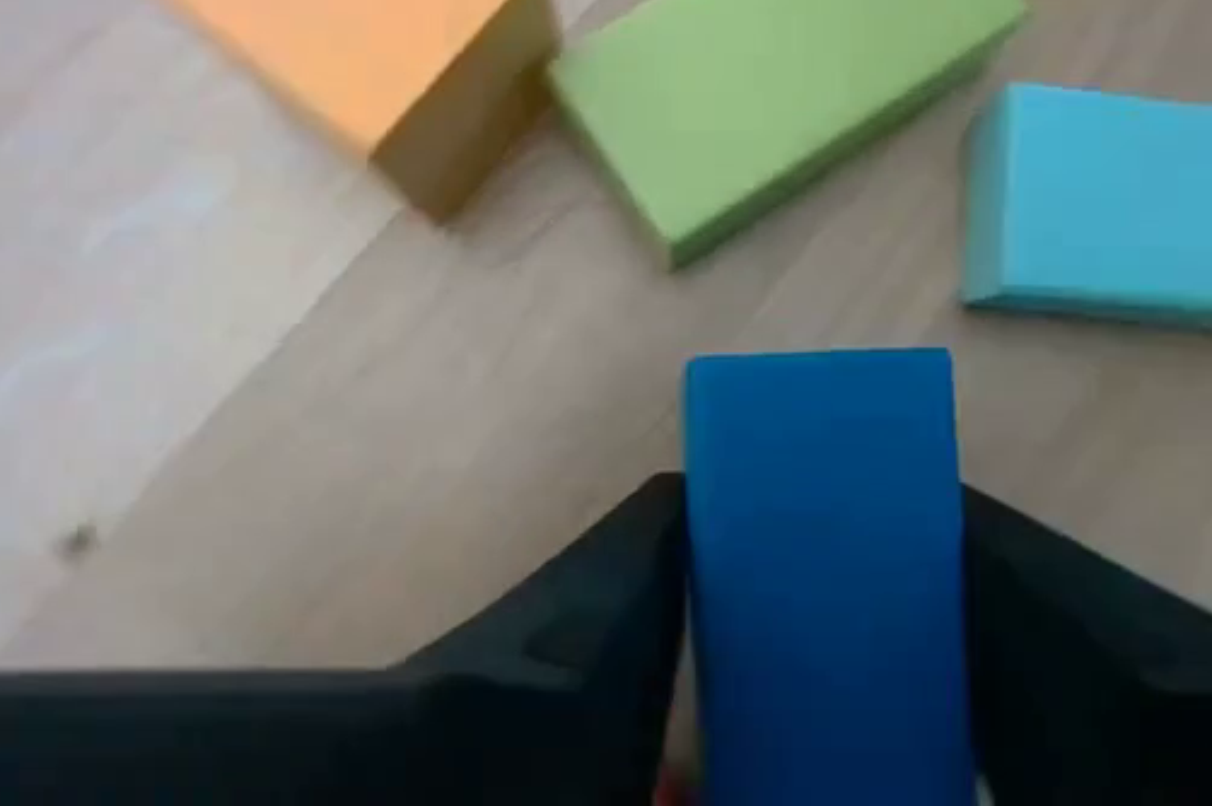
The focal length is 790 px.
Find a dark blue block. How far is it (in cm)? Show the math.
Pixel: (824, 491)
Endpoints: (694, 588), (959, 575)
Span in pixels = √((959 − 694)² + (588 − 575)²) = 265 px
Actual span ≈ 2.8 cm
Depth = focal length × actual span ÷ span in pixels = 790 × 2.8 ÷ 265 = 8.3 cm
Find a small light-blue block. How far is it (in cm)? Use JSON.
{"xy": [1167, 213], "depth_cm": 10.5}
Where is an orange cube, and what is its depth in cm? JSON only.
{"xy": [394, 32], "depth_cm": 8.2}
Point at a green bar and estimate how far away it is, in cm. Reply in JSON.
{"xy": [797, 47], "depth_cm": 10.1}
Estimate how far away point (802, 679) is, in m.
0.082
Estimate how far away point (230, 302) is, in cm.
10.5
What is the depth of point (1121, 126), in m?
0.105
